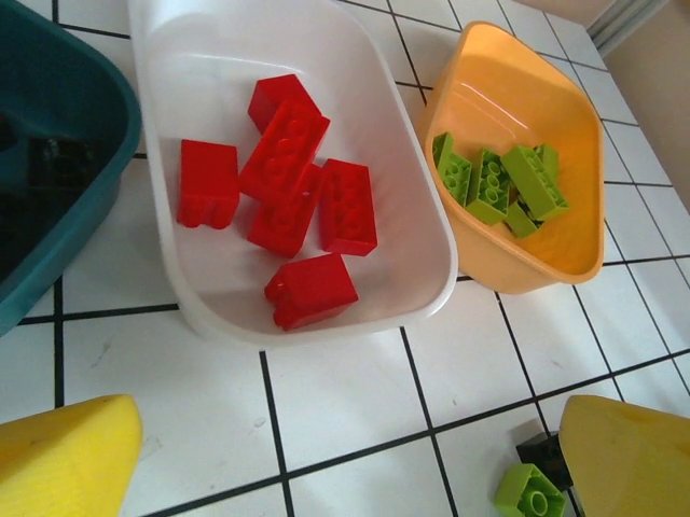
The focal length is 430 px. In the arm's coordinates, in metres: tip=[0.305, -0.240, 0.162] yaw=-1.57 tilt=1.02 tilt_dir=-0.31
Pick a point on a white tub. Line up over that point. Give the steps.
White tub: pixel (421, 269)
Where the gripper would land: (215, 453)
Error right in the image ≈ 0.103 m
Error up in the image ≈ 0.107 m
Image right, in the arm's axes = (cos(yaw), sin(yaw)) = (cos(-1.57), sin(-1.57)) = (0.001, -1.000)
Image up, in the arm's axes = (-sin(yaw), cos(yaw)) = (1.000, 0.001)
Move = error right × image right + error up × image up = 0.103 × (0.001, -1.000) + 0.107 × (1.000, 0.001) = (0.107, -0.103) m
Goal = tip + move = (0.305, -0.240) + (0.107, -0.103) = (0.412, -0.343) m
Length of the move = √(0.107² + (-0.103)²) = 0.149 m
Lined up already (within 0.02 m)? 0.149 ≥ 0.02, so no
